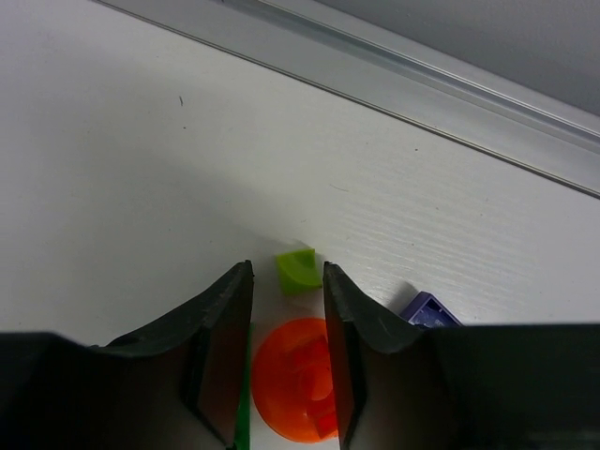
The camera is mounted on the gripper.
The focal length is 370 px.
### distance from camera to the orange round lego located at (x=294, y=380)? In inches, please.
5.4 inches

### Determine the distance from the lime green lego located at (x=297, y=271) to the back wall rail located at (x=422, y=84). In inches, please.
4.3 inches

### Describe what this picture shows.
Two dark gripper fingers reach over a pale surface with a few small, brightly coloured pieces on it, and a grey metallic rail runs along the far edge.

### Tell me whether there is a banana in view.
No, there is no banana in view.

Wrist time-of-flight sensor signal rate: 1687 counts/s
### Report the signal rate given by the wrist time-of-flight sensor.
The signal rate is 1687 counts/s.

